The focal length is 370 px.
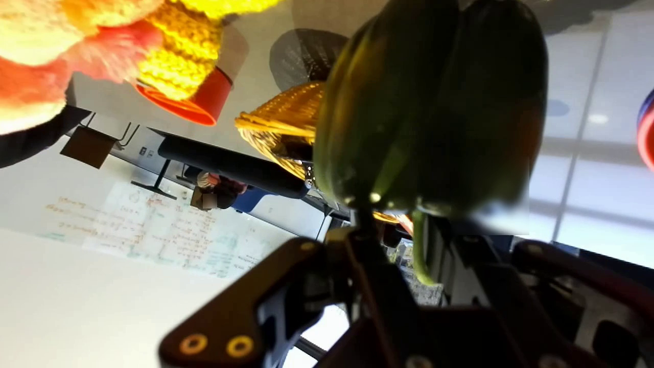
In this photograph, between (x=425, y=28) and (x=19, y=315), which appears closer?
(x=425, y=28)

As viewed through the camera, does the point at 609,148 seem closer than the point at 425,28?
No

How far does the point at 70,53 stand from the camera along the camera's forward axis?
0.18 meters

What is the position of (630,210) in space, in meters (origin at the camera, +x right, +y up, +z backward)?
(0.280, -0.025, -0.347)

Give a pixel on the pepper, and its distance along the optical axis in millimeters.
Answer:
(429, 102), 126 millimeters

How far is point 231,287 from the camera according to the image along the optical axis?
0.10m

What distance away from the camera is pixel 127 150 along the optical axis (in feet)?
14.21

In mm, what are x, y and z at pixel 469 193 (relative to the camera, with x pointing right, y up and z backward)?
(48, -3, -128)

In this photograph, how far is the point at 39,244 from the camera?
3.79 meters

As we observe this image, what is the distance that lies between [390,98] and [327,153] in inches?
1.28

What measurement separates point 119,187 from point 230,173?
2570 mm

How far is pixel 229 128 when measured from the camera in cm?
60.6

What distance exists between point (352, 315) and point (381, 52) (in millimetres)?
86

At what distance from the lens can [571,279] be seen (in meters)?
0.11

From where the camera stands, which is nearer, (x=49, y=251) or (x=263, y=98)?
(x=263, y=98)

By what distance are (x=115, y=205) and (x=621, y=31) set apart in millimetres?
4829

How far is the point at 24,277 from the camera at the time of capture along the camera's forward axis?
370.8 centimetres

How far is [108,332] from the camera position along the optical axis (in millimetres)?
4234
